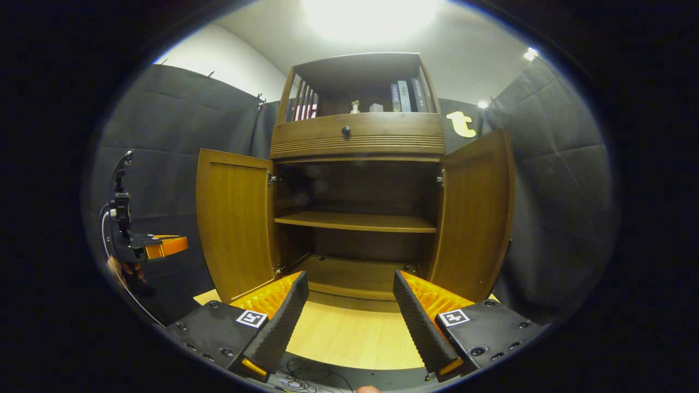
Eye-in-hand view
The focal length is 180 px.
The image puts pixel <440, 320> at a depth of 5.9 cm.
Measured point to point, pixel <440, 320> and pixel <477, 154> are 29.8 cm apart.
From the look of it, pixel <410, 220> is 59.2 cm from the camera.
